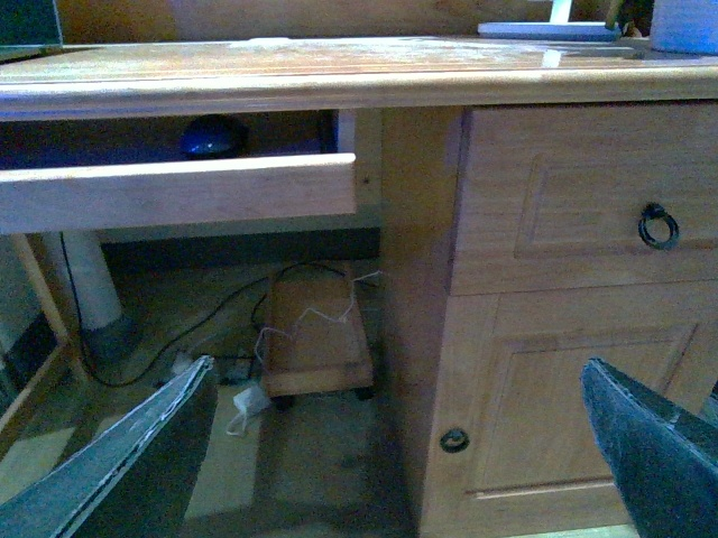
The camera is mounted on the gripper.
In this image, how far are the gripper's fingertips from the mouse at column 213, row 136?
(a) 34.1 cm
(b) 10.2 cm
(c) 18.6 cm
a
